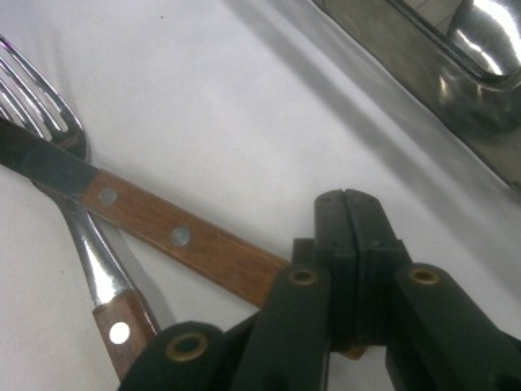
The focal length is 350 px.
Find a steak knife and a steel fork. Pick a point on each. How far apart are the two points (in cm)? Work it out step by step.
Steak knife: at (170, 237), depth: about 10.4 cm
Steel fork: at (100, 266), depth: about 11.4 cm
Offset across the image: about 2.9 cm
Depth offset = 11.4 - 10.4 = 1.0 cm
Distance = sqrt(offset across the image^2 + depth offset^2) = sqrt(2.9^2 + 1.0^2) = 3.1 cm
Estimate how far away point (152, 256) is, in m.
0.114
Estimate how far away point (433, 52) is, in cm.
9.6
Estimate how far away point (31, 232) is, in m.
0.119
